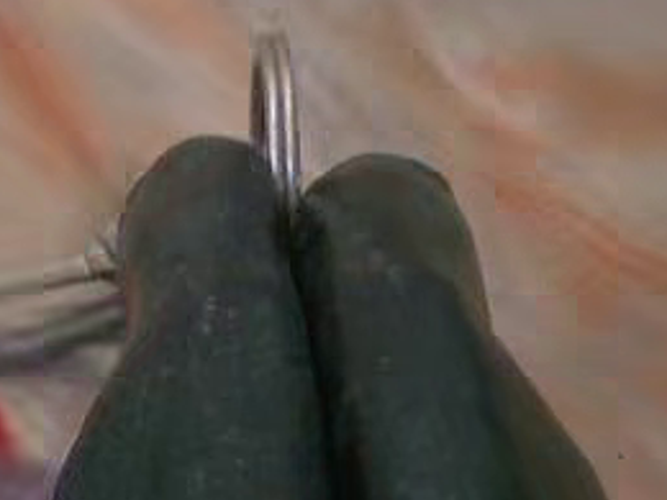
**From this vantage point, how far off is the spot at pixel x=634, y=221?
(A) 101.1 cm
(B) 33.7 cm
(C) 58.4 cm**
(B) 33.7 cm

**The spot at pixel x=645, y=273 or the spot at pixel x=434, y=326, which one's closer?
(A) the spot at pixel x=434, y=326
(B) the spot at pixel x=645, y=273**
(A) the spot at pixel x=434, y=326

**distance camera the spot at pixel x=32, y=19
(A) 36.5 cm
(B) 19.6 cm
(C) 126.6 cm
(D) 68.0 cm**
(A) 36.5 cm

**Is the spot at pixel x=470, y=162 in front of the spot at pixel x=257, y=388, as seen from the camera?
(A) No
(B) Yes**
(A) No

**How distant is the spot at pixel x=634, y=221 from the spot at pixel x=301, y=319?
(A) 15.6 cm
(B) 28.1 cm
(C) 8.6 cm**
(B) 28.1 cm

